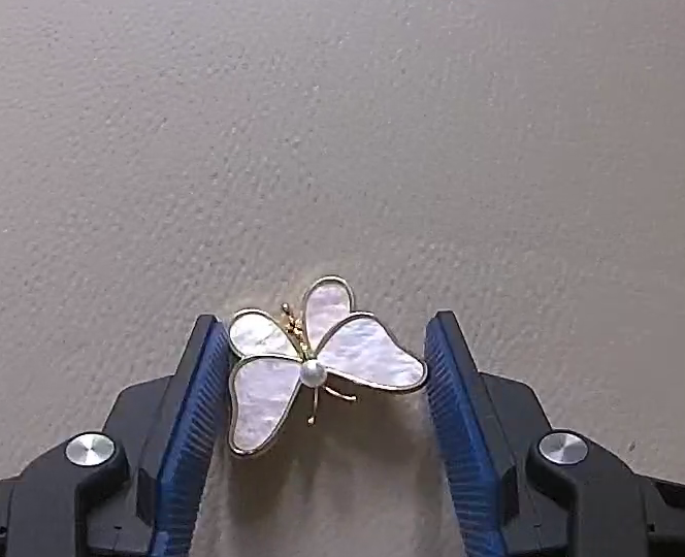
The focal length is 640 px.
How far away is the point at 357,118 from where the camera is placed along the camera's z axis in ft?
0.467

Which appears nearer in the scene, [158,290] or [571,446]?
[571,446]

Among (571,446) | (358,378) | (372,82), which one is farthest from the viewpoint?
(372,82)

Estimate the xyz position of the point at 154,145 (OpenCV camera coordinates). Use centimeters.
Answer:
(-4.4, -3.0, 14.0)

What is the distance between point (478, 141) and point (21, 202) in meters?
0.109

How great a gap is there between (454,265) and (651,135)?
0.203 feet

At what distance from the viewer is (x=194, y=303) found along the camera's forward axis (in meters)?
0.133

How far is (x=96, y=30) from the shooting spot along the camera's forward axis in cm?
14.5

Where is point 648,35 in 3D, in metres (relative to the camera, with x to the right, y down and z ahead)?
(0.084, -0.062, 0.148)

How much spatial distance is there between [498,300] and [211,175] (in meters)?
0.069

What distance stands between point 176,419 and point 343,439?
0.046 metres

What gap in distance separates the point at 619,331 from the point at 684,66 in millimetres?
75

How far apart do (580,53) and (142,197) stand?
0.372 feet

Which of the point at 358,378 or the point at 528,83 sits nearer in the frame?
the point at 358,378

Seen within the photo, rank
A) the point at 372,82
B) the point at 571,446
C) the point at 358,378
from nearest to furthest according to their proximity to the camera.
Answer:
the point at 571,446 < the point at 358,378 < the point at 372,82

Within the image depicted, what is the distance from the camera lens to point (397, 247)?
137 mm

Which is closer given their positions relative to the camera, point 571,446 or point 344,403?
point 571,446

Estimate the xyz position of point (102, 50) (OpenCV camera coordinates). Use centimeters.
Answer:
(-6.1, -5.6, 14.4)

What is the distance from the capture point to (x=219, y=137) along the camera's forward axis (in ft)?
0.462

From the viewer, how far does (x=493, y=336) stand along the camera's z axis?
13.3 centimetres

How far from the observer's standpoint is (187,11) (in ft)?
0.482

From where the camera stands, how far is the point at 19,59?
0.143 meters

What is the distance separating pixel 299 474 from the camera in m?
0.127
